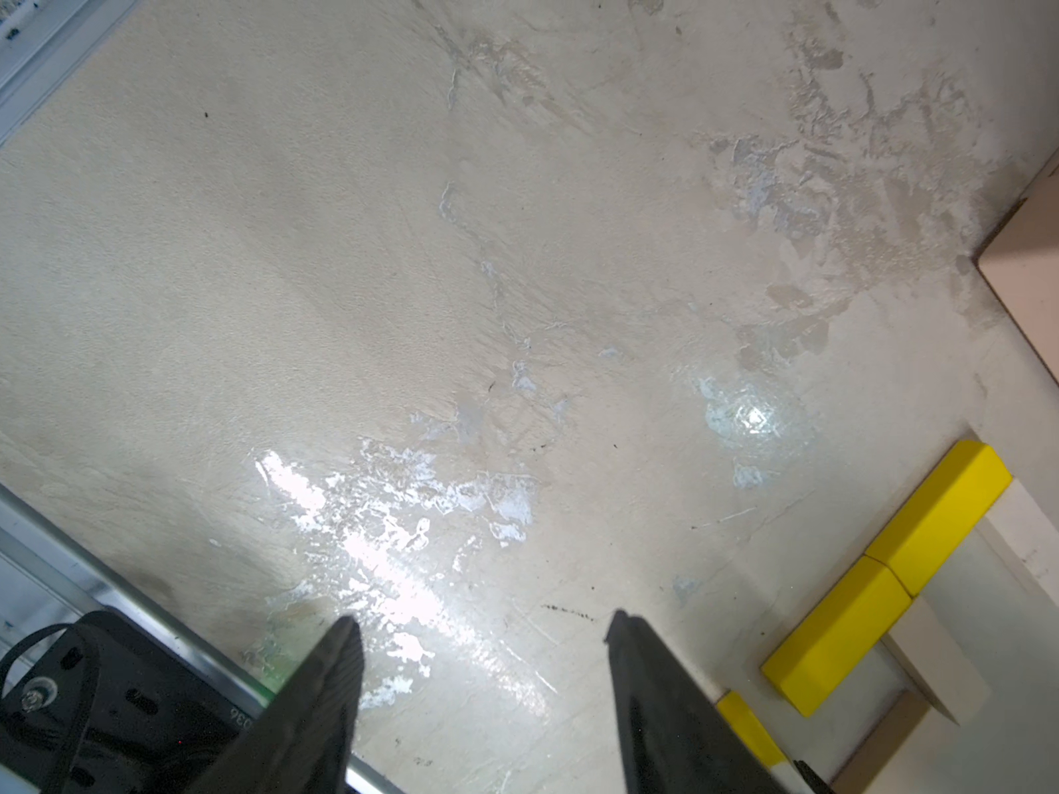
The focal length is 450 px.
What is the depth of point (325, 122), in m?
0.205
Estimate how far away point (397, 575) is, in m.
0.225
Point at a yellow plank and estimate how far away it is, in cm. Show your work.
Location: (969, 479)
Edges: (892, 571), (993, 450)
Size in the image = √((993 − 892)² + (571 − 450)²) = 158 px
True size ≈ 9.1 cm
Depth = focal length × true size / size in the image = 450 × 9.1 / 158 = 25.9 cm
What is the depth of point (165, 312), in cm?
20.0
